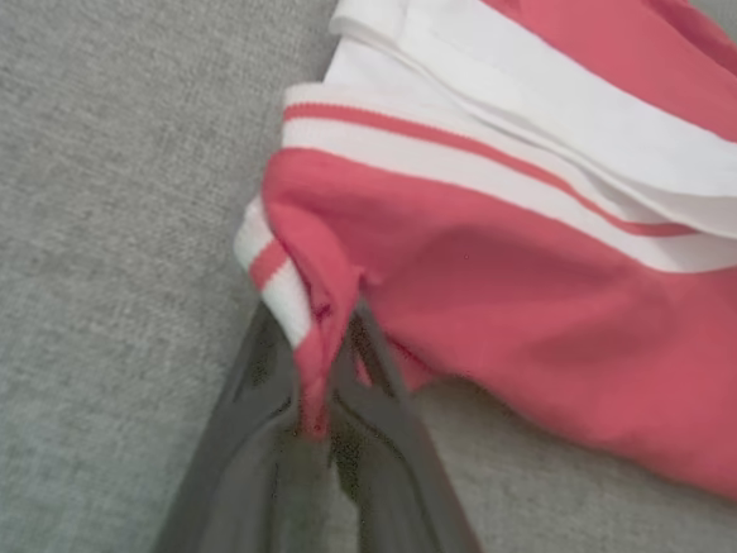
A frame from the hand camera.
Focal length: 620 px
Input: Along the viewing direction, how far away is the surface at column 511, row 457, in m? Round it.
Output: 0.12 m.
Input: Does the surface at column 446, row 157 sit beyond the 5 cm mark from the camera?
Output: Yep.
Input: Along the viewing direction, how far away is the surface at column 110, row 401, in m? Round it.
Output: 0.08 m.
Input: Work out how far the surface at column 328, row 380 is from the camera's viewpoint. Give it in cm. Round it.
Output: 9 cm.
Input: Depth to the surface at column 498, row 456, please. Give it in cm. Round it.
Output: 11 cm.
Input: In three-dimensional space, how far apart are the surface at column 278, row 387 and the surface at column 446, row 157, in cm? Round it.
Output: 5 cm.
